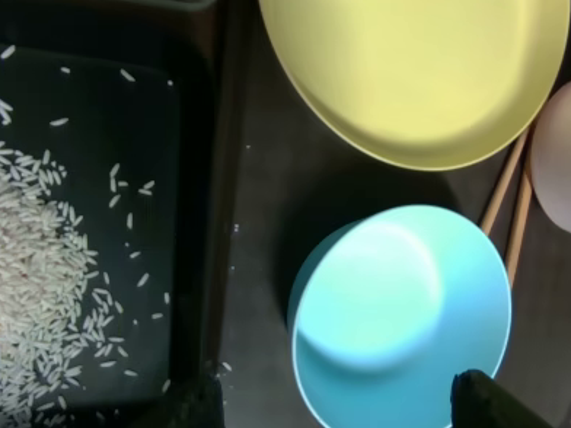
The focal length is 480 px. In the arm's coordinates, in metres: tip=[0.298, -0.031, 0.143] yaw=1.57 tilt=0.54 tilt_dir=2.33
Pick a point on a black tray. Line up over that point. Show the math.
Black tray: pixel (158, 140)
Spot straight below the gripper: (213, 269)
Offset right in the picture: about -0.024 m
Offset up in the picture: about 0.061 m
Picture right, in the arm's axes = (cos(yaw), sin(yaw)) = (cos(1.57), sin(1.57)) = (0.001, 1.000)
Picture up, in the arm's axes = (-sin(yaw), cos(yaw)) = (-1.000, 0.001)
Move = offset right * picture right + offset up * picture up = -0.024 * (0.001, 1.000) + 0.061 * (-1.000, 0.001) = (-0.061, -0.024) m
Goal = tip + move = (0.298, -0.031) + (-0.061, -0.024) = (0.237, -0.055) m
Length of the move = sqrt((-0.061)^2 + (-0.024)^2) = 0.066 m
Already lined up (within 0.02 m)? 0.066 >= 0.02, so no
